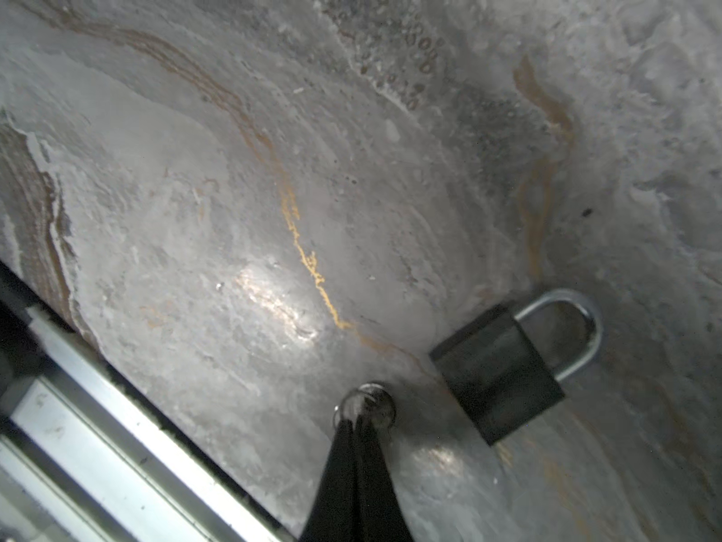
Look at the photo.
Q: What's the depth of the point at x=552, y=394 in this frame?
A: About 9.4 cm
Q: What's the depth of the point at x=495, y=79 in this frame?
A: About 9.9 cm
Q: What's the depth of the point at x=438, y=261 in this frame?
A: About 10.5 cm
Q: What's the depth of the point at x=660, y=60 in this frame?
A: About 9.6 cm
Q: What's the depth of the point at x=345, y=275 in this frame?
A: About 10.7 cm
Q: What's the depth of the point at x=317, y=289 in this frame?
A: About 10.8 cm
Q: Let me know the depth of the point at x=456, y=450.
A: About 10.8 cm
Q: Can you measure the point at x=552, y=394 to the point at x=345, y=275?
A: About 7.3 cm
